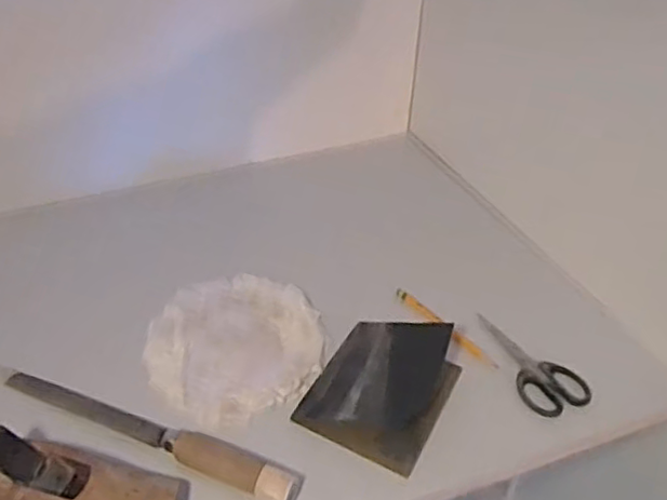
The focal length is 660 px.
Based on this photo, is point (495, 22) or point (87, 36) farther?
point (495, 22)

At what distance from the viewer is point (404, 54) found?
960 mm

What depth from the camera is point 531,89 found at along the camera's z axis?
0.966 meters

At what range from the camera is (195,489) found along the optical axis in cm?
55.4

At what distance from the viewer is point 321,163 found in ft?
3.296

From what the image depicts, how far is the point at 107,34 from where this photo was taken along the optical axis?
769mm

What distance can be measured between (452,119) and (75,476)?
72.5 cm

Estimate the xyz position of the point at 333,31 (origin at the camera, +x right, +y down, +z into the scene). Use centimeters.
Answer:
(-0.1, -31.4, 92.4)

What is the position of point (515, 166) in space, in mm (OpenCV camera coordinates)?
(265, -125, 989)

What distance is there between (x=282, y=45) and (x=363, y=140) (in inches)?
7.76

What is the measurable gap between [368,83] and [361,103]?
31 mm

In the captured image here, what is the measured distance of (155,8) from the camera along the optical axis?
0.796 meters

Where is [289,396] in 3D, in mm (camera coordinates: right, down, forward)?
(-43, 135, 623)

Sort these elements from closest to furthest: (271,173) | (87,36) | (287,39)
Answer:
(87,36), (287,39), (271,173)

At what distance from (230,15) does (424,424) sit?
1.895 feet

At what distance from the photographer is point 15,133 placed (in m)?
0.742

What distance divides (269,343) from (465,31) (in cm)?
55.9

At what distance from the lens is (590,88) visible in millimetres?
942

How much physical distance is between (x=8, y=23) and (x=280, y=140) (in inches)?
16.63

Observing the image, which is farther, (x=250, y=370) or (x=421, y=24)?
(x=421, y=24)

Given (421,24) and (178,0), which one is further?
(421,24)

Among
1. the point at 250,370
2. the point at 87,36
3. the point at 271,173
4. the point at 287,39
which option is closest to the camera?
the point at 250,370

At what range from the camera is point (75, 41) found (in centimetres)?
74.2
